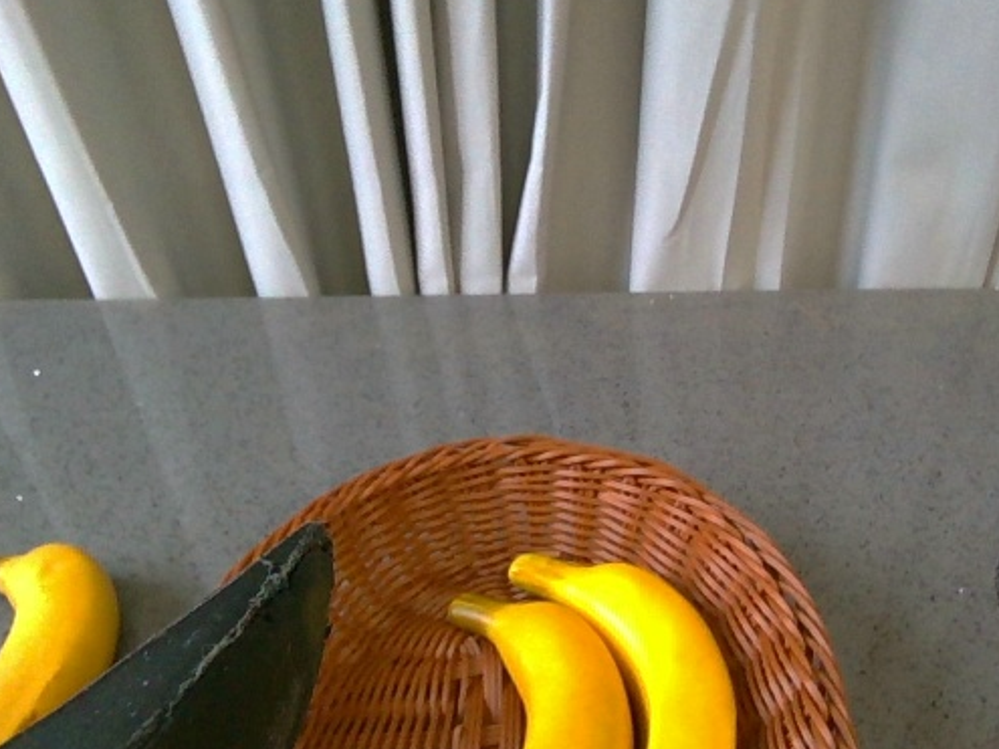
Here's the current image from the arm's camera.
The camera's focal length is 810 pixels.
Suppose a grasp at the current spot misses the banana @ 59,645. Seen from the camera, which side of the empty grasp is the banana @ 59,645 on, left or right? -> left
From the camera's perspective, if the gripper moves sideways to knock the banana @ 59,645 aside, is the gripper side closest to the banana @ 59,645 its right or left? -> left
